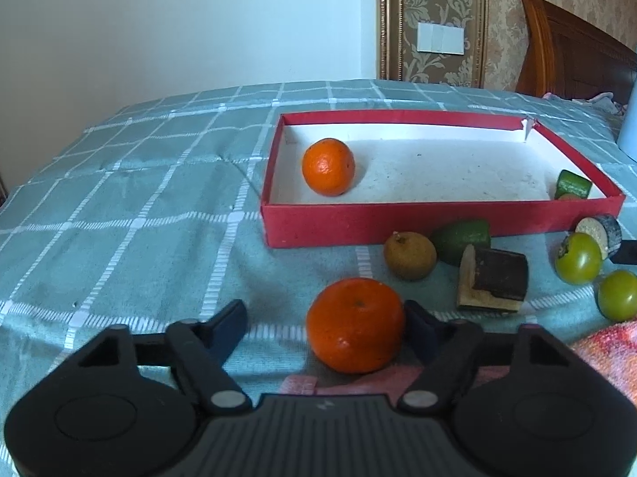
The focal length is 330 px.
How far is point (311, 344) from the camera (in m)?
0.13
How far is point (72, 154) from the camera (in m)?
0.40
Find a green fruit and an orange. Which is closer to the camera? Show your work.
Green fruit: at (579, 259), depth: about 16.1 cm
Orange: at (356, 317), depth: about 12.9 cm
Comparison: 12.9 < 16.1
Closer: orange
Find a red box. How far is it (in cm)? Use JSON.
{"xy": [427, 168], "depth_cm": 29.8}
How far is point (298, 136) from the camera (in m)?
0.35
